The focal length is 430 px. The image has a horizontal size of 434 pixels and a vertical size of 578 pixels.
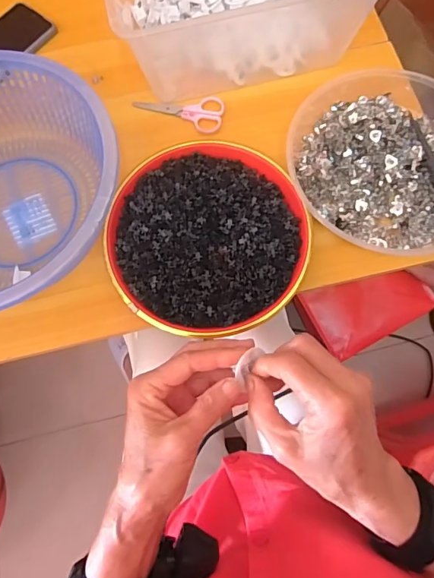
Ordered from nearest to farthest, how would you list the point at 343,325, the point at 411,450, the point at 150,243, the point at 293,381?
1. the point at 293,381
2. the point at 150,243
3. the point at 411,450
4. the point at 343,325

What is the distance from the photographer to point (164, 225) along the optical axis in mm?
460

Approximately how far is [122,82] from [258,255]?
297 millimetres

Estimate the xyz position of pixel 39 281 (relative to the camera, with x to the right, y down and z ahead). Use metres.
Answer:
(-0.155, -0.009, 0.372)

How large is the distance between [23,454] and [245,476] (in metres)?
0.652

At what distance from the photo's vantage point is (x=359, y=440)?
28.5 cm

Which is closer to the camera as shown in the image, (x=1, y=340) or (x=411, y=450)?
(x=1, y=340)

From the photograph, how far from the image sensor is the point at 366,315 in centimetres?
85.0

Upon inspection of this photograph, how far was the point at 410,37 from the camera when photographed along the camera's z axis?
85.2cm

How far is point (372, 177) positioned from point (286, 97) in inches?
5.95

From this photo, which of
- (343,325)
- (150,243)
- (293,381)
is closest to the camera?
(293,381)

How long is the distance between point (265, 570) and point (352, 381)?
0.531 ft

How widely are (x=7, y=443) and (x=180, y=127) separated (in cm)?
73.8

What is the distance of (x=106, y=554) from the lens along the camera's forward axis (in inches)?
11.66

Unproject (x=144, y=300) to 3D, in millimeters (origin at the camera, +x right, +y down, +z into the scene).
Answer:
(-74, 9, 442)

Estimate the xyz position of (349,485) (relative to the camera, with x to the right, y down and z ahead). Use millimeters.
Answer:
(83, 121, 287)

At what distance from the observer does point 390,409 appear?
35.40 inches

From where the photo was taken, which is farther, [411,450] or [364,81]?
[411,450]

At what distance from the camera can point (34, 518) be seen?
0.900 meters

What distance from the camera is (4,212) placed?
1.616 ft

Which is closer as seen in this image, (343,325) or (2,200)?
(2,200)

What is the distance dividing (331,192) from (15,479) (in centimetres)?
83.4

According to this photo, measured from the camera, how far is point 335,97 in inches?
19.91
